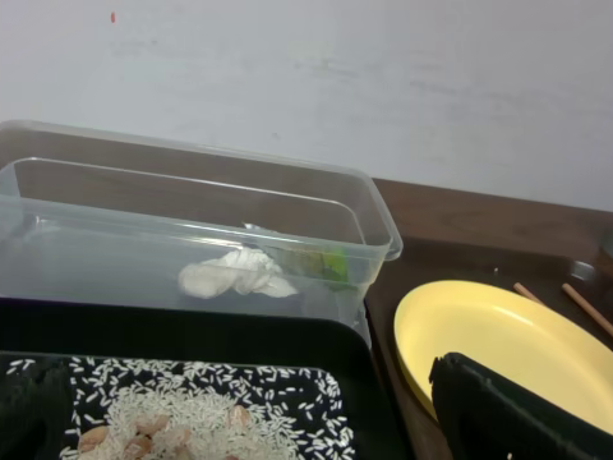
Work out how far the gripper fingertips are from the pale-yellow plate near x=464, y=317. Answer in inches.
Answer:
12.9 in
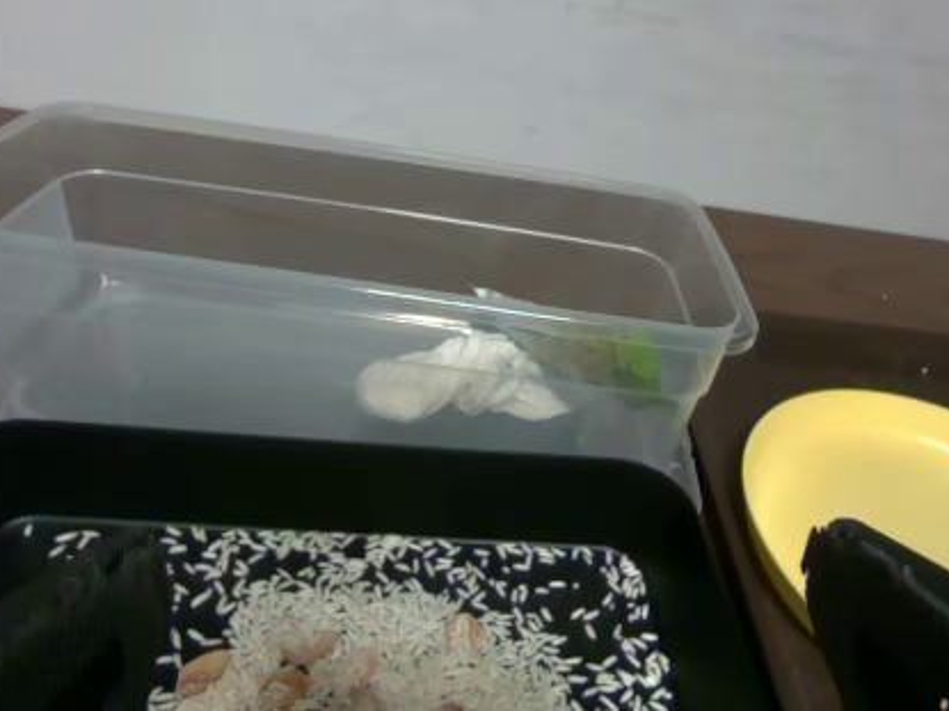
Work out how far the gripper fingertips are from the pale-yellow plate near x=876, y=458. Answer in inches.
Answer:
13.0 in
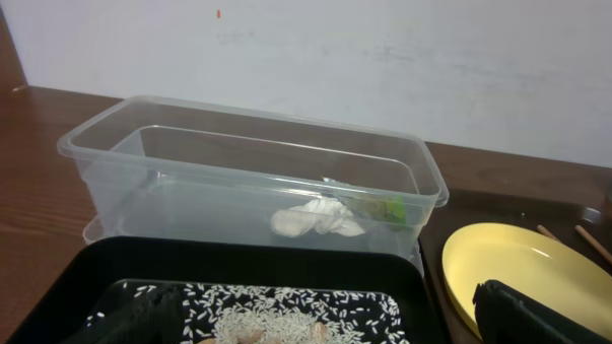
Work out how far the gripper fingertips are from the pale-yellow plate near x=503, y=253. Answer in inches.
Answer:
13.1 in
